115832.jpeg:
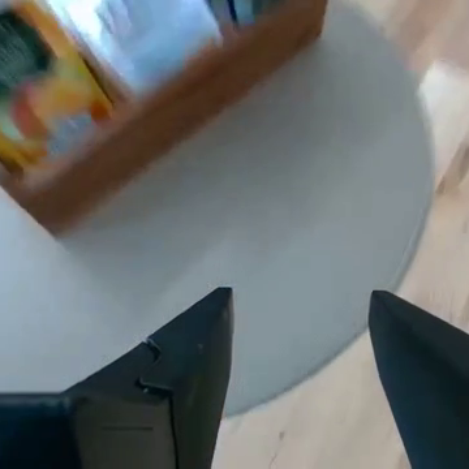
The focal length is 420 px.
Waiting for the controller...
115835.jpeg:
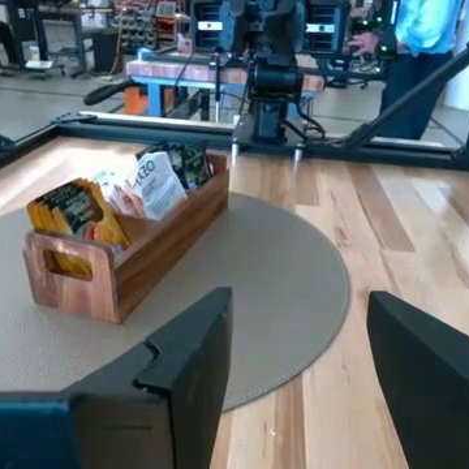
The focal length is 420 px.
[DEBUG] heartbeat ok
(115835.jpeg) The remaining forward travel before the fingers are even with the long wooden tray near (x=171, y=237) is 0.262 m.
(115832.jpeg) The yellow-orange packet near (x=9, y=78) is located 0.208 m from the end effector's fingertips.
